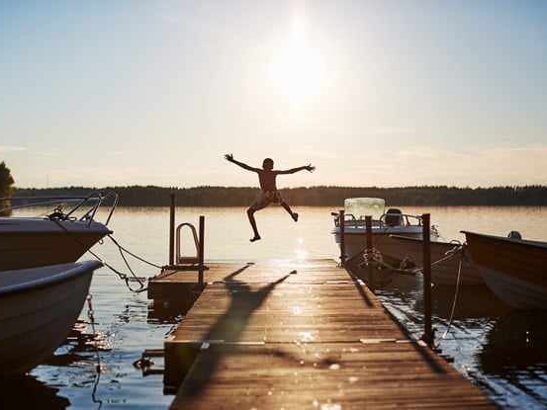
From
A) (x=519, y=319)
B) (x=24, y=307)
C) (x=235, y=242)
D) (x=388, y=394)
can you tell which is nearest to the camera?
(x=388, y=394)

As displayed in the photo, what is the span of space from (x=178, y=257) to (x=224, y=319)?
34.0 ft

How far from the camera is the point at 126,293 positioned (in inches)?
808

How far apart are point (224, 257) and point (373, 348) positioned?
26.1m

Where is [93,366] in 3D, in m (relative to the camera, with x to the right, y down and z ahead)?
(-2.97, 2.66, 11.18)

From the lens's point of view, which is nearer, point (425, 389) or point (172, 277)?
point (425, 389)

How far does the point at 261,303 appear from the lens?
12655mm

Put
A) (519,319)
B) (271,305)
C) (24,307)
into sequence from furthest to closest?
(519,319) > (271,305) > (24,307)

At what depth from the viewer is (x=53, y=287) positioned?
8893 millimetres

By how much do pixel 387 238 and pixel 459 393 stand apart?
18.2 meters

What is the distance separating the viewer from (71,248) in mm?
15935

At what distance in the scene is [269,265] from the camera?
20093 mm

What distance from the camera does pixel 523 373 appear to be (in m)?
10.5

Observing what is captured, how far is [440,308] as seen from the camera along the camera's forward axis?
56.8 feet

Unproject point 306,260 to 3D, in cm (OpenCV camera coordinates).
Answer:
(104, 177, 2176)

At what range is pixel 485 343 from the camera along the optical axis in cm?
1297

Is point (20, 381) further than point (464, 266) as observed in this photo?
No

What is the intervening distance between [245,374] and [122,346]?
228 inches

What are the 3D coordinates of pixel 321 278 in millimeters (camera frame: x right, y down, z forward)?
(1163, 1758, 16337)

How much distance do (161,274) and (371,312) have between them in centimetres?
838

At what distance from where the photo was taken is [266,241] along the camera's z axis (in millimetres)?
49935

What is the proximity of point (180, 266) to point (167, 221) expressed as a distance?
198 feet

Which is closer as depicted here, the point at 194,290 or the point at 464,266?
the point at 194,290
